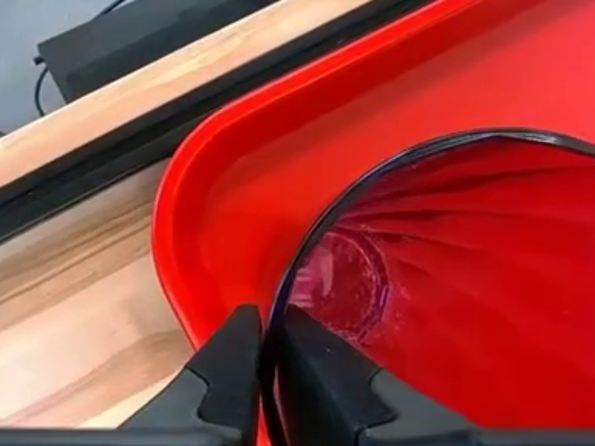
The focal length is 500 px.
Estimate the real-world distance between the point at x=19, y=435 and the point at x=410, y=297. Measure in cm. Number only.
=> 13.4
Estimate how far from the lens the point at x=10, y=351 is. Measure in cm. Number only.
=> 22.2
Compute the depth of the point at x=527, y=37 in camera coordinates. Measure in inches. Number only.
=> 11.6
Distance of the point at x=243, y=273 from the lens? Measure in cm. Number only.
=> 25.0
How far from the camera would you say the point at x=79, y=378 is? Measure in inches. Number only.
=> 9.0
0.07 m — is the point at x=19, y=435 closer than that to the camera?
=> Yep.
